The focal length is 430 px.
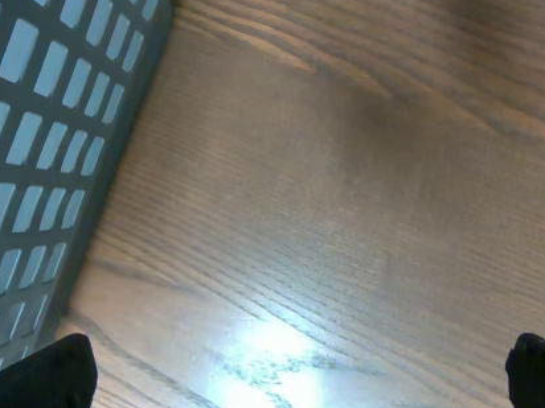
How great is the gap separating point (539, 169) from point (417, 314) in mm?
128

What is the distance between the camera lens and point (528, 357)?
85 millimetres

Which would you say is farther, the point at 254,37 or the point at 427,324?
the point at 254,37

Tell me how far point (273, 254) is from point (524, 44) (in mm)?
228

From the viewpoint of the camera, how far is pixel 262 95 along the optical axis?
31.8cm

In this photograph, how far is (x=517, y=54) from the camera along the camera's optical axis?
286mm

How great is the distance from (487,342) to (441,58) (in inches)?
7.80

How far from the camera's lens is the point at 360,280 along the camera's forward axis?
0.973 feet

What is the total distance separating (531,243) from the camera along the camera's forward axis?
0.909 feet

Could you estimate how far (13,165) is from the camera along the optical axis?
0.209m

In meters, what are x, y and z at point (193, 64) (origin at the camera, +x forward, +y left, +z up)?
(0.330, 0.059, 0.106)

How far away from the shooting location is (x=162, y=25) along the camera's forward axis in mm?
312

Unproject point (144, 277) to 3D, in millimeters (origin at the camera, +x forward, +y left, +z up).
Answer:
(326, 95, -55)

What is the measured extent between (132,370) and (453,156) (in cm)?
27.9

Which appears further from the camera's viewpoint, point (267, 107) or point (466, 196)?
point (267, 107)

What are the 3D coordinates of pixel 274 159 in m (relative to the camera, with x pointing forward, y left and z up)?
(0.313, -0.002, 0.033)

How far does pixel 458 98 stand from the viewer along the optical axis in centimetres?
29.2

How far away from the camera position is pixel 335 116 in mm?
307

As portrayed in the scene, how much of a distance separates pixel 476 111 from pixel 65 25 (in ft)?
0.831

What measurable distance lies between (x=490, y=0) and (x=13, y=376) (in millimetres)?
340
